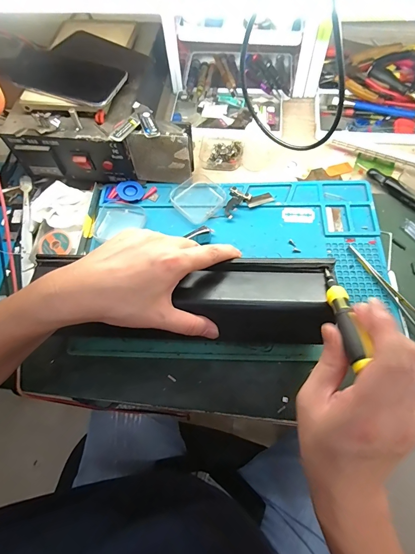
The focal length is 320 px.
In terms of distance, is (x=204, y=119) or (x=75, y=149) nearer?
(x=75, y=149)

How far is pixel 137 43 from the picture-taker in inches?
18.59

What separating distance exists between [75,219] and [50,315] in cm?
23.4

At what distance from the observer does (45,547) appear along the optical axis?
9.79 inches

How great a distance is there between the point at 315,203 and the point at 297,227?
4.7cm

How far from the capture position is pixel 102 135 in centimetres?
39.7

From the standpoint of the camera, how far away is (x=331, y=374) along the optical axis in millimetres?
237

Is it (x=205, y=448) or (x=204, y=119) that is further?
(x=205, y=448)

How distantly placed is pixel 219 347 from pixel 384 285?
0.212m

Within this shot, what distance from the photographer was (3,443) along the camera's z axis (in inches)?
39.76

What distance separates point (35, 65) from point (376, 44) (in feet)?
1.998

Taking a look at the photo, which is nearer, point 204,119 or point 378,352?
point 378,352

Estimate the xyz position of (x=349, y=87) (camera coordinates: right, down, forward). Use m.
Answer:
(0.227, -0.302, 0.505)

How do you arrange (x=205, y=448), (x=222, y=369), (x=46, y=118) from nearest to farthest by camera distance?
(x=222, y=369), (x=46, y=118), (x=205, y=448)

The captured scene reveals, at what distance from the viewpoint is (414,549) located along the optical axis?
2.879 feet

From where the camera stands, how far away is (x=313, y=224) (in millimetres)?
422

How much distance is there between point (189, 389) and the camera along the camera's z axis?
1.129 feet

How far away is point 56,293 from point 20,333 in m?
0.045

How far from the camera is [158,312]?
0.900ft

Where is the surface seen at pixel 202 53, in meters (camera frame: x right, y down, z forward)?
(-0.009, -0.407, 0.577)

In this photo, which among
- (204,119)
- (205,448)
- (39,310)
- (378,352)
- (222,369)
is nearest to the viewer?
(378,352)

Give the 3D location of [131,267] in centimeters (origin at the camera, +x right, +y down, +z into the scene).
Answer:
(-6.4, -0.8, 26.5)
